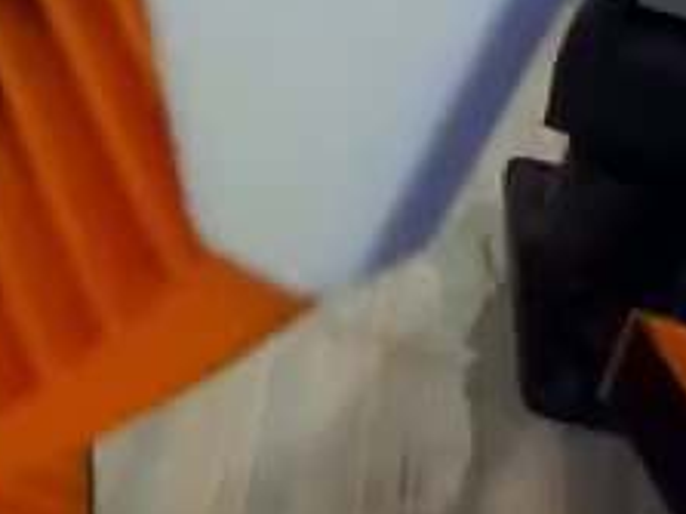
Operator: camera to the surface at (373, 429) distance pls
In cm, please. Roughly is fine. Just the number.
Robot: 43
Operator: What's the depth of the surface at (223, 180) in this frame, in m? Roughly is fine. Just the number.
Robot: 0.10
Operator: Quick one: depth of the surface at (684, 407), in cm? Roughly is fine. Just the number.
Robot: 21
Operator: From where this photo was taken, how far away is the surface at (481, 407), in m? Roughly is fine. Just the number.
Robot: 0.46
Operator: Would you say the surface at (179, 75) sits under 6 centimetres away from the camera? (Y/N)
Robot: N
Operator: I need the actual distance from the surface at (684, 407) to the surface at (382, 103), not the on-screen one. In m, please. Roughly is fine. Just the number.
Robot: 0.14
